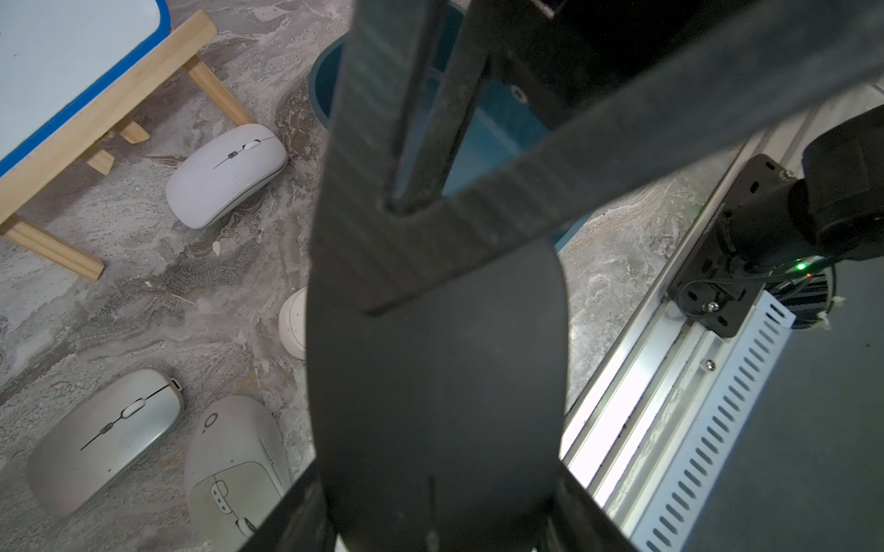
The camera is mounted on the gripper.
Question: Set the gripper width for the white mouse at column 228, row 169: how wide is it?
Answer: 0.057 m

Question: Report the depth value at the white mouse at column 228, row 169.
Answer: 0.267 m

